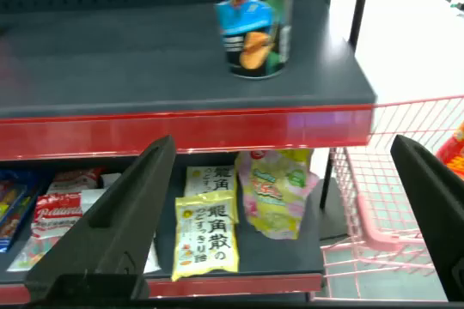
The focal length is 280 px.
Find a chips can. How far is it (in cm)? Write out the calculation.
Position in the image: (254, 20)
Edges: (222, 39), (290, 39)
Size in the image = 290 - 222 = 68 px
Real size: about 6.0 cm
Depth = focal length * real size / size in the image = 280 * 6.0 / 68 = 24.7 cm
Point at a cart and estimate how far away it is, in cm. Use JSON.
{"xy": [384, 245], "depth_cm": 36.7}
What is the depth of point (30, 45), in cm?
36.1
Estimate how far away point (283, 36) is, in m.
0.248
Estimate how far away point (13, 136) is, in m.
0.246
